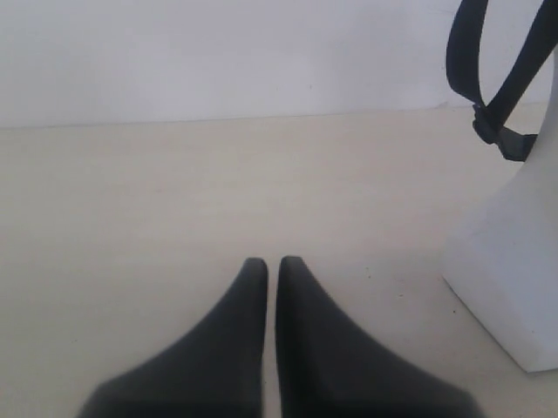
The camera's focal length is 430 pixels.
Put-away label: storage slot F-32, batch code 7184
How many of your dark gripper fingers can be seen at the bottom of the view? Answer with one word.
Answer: Two
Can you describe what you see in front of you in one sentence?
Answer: A mostly bare, light-coloured surface stretches back to a pale wall, with part of a white object and some black strapping at the right edge and my dark gripper fingers at the bottom.
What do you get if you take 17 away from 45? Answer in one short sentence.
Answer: Taking 17 away from 45 leaves 28.
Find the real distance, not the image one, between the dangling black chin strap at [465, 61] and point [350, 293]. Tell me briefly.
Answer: It's about 0.152 m.
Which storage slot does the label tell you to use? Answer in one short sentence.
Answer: The label says to use storage slot F-32.
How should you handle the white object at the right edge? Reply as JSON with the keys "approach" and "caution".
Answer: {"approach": "move to the right to see the whole object, then grip it gently", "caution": "avoid snagging the black strapping"}
